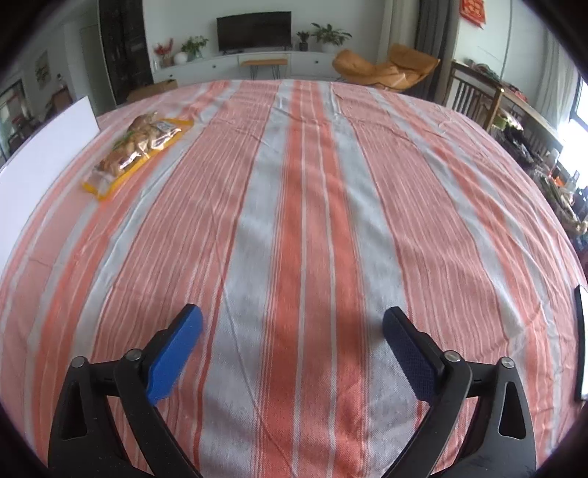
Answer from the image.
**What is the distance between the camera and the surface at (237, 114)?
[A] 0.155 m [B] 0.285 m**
B

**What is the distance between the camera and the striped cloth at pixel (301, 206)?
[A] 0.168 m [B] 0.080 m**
A

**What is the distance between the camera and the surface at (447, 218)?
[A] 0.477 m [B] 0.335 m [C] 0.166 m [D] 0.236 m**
C

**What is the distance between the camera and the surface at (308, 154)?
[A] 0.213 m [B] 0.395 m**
A

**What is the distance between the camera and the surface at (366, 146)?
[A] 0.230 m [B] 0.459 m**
A

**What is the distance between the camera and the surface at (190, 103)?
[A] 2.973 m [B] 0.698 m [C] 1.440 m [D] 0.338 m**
D

